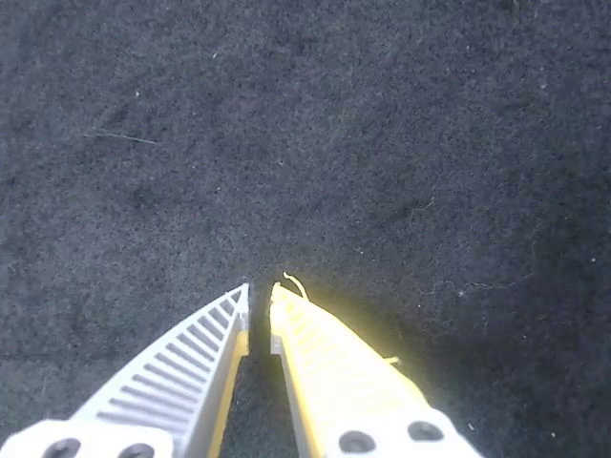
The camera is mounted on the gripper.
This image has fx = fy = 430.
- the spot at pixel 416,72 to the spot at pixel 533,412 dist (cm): 10.5
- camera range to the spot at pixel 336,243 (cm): 13.3
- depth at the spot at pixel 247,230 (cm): 13.5
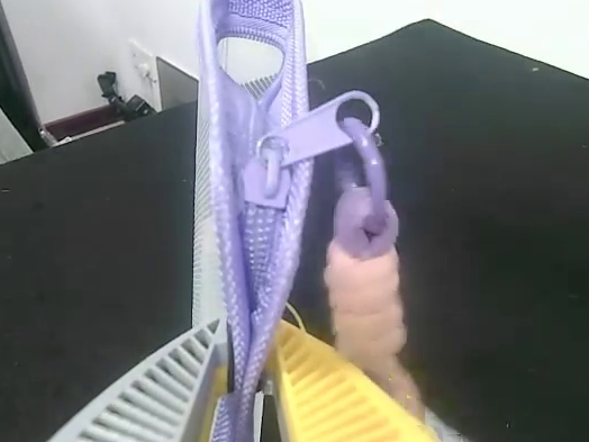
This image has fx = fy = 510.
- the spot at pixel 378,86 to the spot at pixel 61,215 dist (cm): 34.6
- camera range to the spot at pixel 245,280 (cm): 11.8
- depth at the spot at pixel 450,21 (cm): 73.0
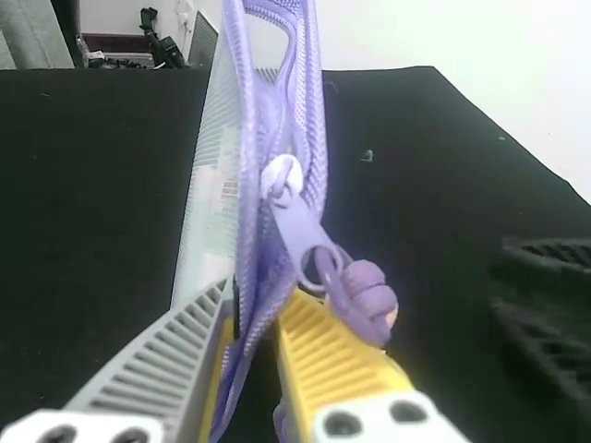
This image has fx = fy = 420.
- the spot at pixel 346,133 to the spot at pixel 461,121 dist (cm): 21.4
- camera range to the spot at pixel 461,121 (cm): 61.2
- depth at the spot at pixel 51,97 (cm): 40.2
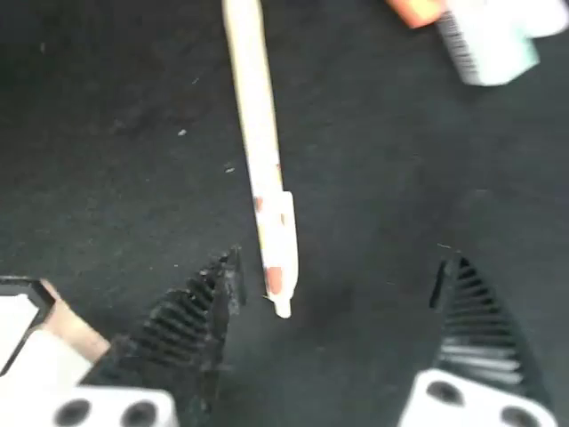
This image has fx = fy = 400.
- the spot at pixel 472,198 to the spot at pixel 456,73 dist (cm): 6.0
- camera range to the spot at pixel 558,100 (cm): 18.7
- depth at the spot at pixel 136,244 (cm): 17.2
